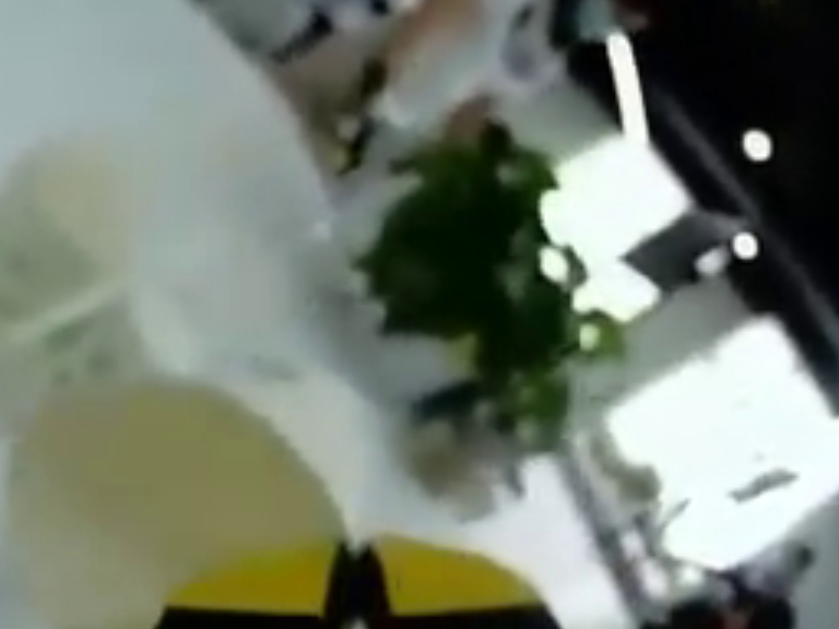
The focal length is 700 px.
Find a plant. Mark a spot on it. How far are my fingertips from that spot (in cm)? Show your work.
Where the fingertips would meet: pixel (327, 512), depth: about 12.4 cm
Plant: pixel (467, 270), depth: about 70.8 cm
Forward = object depth - fingertip depth = 70.8 - 12.4 = 58.4 cm
Right of the fingertips: about 13.1 cm
Down from the fingertips: about -2.3 cm
Total distance = sqrt(forward^2 + right^2 + down^2) = sqrt(58.4^2 + 13.1^2 + (-2.3)^2) = 59.9 cm
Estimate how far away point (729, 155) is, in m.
4.777
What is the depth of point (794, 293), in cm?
476.6
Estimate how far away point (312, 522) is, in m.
0.114
